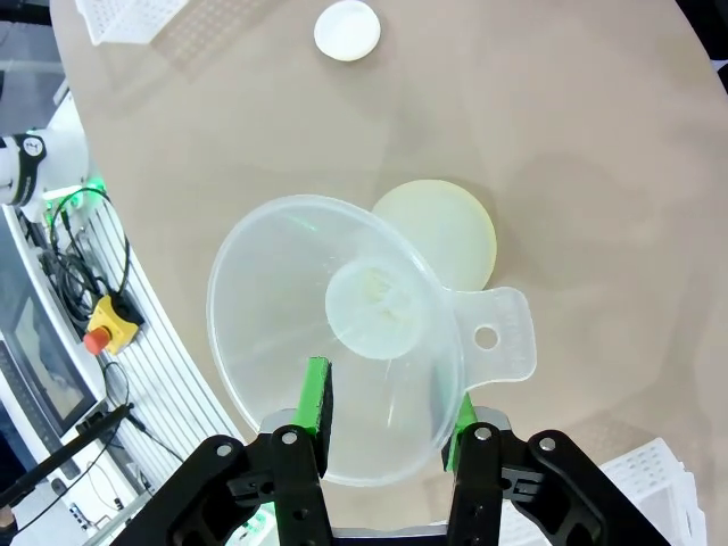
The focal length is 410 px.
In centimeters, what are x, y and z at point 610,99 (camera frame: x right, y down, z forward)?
(18.8, -13.6, 25.9)

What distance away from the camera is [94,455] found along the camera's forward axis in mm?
744

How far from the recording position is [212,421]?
25.51 inches

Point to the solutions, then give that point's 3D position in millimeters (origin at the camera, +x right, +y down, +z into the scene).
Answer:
(445, 233), at (59, -32, 304)

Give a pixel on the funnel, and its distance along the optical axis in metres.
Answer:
[340, 331], 0.177 metres

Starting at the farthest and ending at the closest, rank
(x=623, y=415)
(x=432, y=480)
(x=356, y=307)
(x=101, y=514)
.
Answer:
(x=101, y=514), (x=432, y=480), (x=623, y=415), (x=356, y=307)

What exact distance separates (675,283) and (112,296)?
2.500 ft

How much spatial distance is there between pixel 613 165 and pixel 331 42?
0.245 m

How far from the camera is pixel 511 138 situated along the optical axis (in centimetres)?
29.0

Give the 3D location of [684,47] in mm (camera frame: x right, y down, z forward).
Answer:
(259, -187, 224)

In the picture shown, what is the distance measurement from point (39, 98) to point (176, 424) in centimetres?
176.2

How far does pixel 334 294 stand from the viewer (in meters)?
0.179

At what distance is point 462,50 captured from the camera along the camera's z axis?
0.283 m

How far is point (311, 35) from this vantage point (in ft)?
1.023

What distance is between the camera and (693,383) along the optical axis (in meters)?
0.286

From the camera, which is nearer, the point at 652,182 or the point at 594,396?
the point at 652,182

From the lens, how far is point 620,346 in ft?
0.988

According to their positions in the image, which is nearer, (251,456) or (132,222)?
(251,456)

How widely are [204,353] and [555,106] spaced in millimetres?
416
